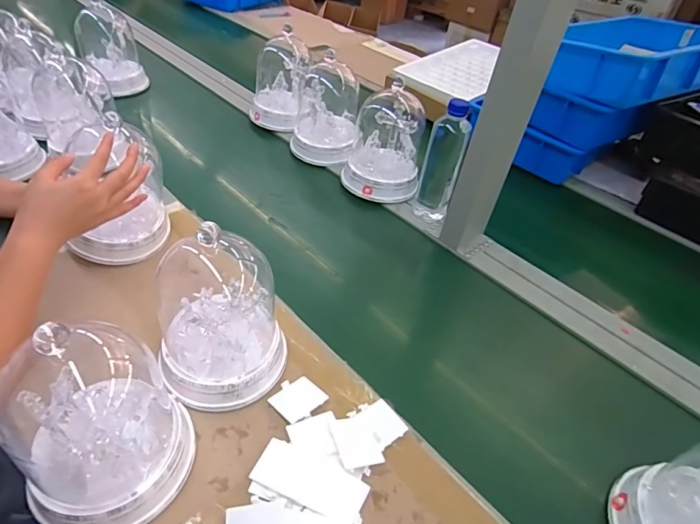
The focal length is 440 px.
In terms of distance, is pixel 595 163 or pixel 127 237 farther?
pixel 595 163

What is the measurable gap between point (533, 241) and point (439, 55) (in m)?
0.607

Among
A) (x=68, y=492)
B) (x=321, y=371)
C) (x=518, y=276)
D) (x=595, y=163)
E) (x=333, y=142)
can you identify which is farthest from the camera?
(x=595, y=163)

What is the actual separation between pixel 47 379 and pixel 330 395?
293 millimetres

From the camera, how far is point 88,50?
1.086 m

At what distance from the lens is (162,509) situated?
417mm

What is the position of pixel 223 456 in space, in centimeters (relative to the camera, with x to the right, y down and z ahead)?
(-13.6, 20.8, 46.8)

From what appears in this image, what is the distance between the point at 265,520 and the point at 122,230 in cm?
46.4

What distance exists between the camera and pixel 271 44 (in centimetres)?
96.9

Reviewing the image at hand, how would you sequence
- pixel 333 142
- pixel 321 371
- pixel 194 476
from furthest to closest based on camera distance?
pixel 333 142 > pixel 321 371 > pixel 194 476

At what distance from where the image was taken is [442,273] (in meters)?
0.848

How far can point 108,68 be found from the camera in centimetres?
109.7

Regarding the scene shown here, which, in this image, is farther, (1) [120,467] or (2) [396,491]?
(2) [396,491]

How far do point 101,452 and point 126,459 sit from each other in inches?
1.31

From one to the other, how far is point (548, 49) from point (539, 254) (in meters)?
0.640

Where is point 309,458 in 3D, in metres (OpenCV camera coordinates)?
(-0.043, 0.206, 0.462)

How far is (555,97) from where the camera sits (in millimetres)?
894

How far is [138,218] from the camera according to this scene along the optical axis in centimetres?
68.0

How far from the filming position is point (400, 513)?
1.465 ft

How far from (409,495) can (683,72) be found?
2.991ft

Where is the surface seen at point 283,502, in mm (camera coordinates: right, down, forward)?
(-65, 233, 426)

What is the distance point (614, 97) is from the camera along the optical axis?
81.7 cm
